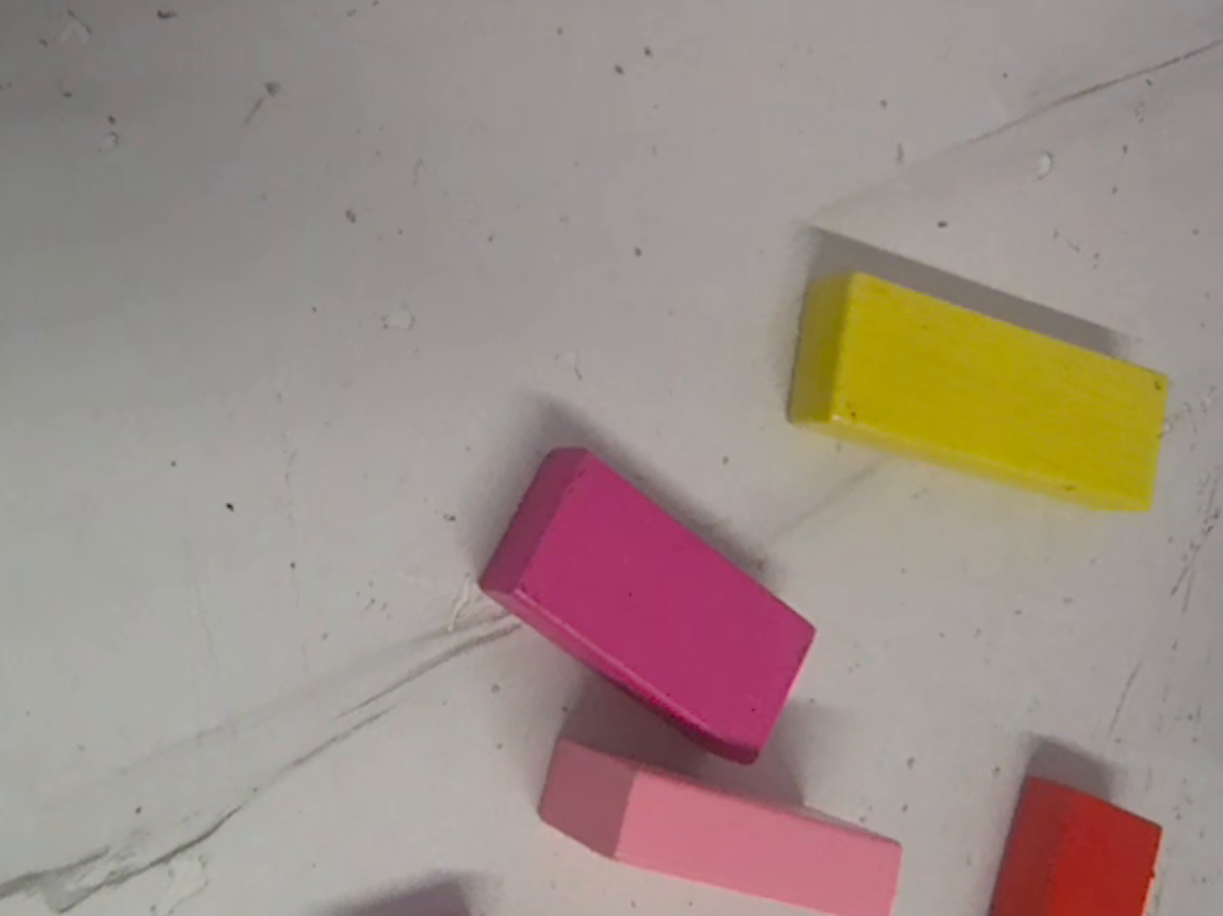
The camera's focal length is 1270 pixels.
### Width across the yellow block near (931, 381), please. Give it in millimetres. No need to be exact.
30 millimetres

### What distance separates the light pink block near (656, 820) from the yellow block near (931, 381) (millimetres)? No need to be exact.
104 millimetres

### Between the light pink block near (656, 820) and the yellow block near (931, 381), which is further from where the shot was taken?
the yellow block

